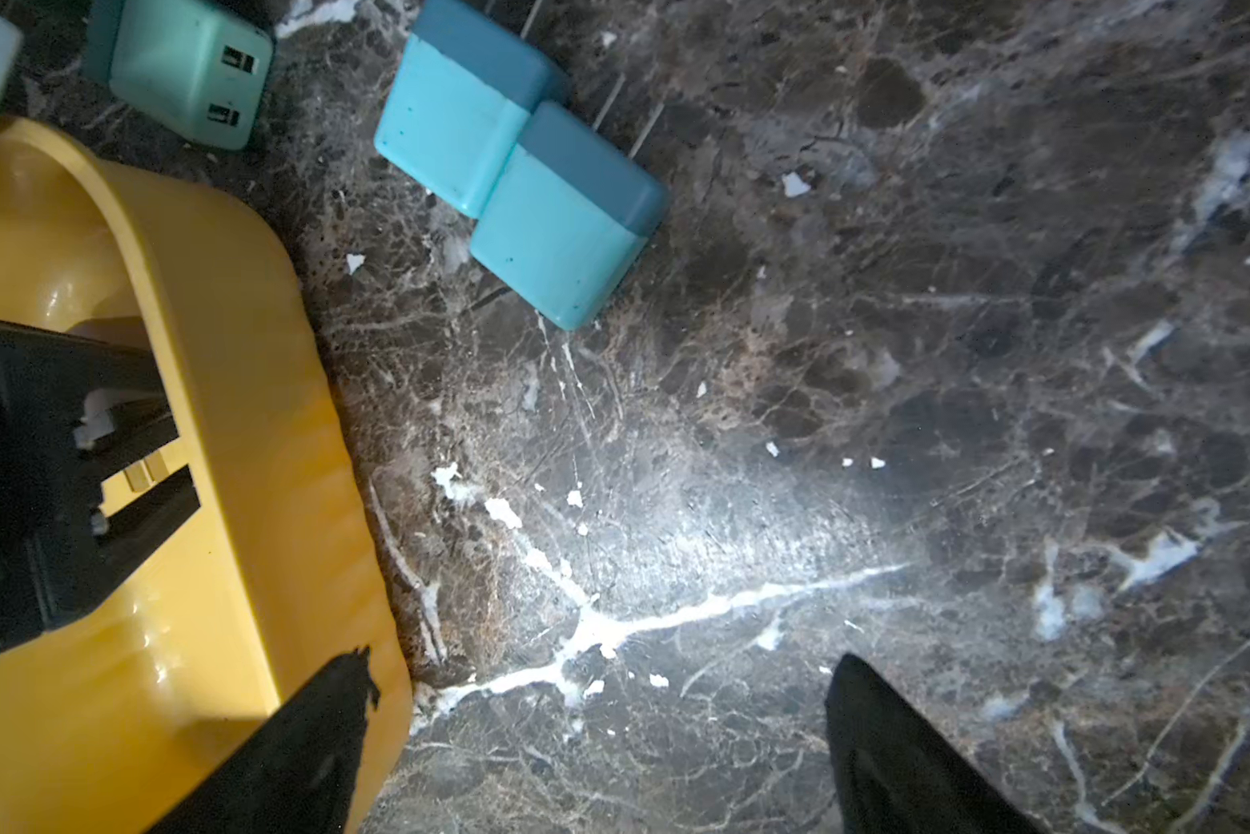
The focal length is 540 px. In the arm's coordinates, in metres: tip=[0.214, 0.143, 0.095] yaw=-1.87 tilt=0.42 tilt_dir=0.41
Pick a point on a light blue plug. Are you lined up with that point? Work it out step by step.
Light blue plug: pixel (474, 78)
Where the gripper would land: (670, 488)
Offset right in the image ≈ -0.052 m
Offset up in the image ≈ 0.113 m
Image right, in the arm's axes = (cos(yaw), sin(yaw)) = (cos(-1.87), sin(-1.87)) = (-0.295, -0.956)
Image up, in the arm's axes = (-sin(yaw), cos(yaw)) = (0.956, -0.295)
Move = offset right * image right + offset up * image up = -0.052 * (-0.295, -0.956) + 0.113 * (0.956, -0.295) = (0.123, 0.016) m
Target = tip + move = (0.214, 0.143) + (0.123, 0.016) = (0.337, 0.159) m
Length of the move = sqrt(0.123^2 + 0.016^2) = 0.124 m
Lined up (within 0.02 m)? 0.124 >= 0.02, so no
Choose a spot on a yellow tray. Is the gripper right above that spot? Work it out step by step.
Yellow tray: pixel (84, 728)
Where the gripper would land: (670, 488)
Offset right in the image ≈ -0.231 m
Offset up in the image ≈ -0.108 m
Image right, in the arm's axes = (cos(yaw), sin(yaw)) = (cos(-1.87), sin(-1.87)) = (-0.295, -0.956)
Image up, in the arm's axes = (-sin(yaw), cos(yaw)) = (0.956, -0.295)
Move = offset right * image right + offset up * image up = -0.231 * (-0.295, -0.956) + (-0.108) * (0.956, -0.295) = (-0.035, 0.253) m
Target = tip + move = (0.214, 0.143) + (-0.035, 0.253) = (0.179, 0.396) m
Length of the move = sqrt((-0.035)^2 + 0.253^2) = 0.255 m
Lined up (within 0.02 m)? 0.255 >= 0.02, so no
